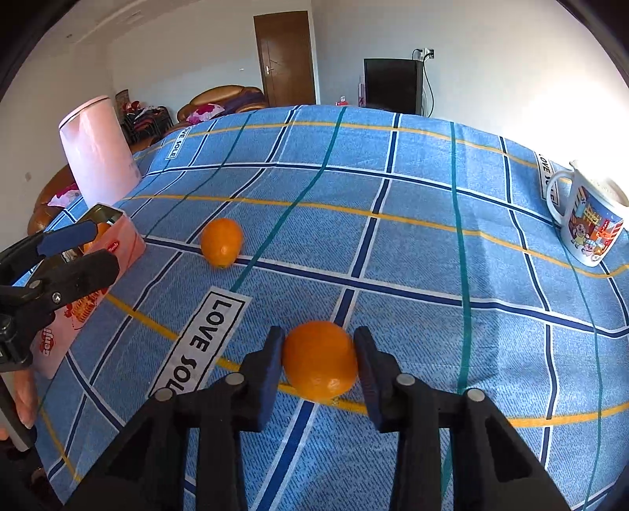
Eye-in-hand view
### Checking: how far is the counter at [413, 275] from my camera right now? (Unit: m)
0.159 meters

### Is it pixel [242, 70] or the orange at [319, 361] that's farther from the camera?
pixel [242, 70]

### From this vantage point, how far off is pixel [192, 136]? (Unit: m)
0.355 meters

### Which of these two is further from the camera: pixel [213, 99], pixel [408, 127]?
pixel [213, 99]

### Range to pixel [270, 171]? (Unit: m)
0.282 meters

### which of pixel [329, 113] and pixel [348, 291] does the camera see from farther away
pixel [329, 113]

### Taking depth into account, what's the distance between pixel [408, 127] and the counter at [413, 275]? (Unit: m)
0.219 meters

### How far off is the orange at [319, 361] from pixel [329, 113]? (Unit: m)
0.327 meters

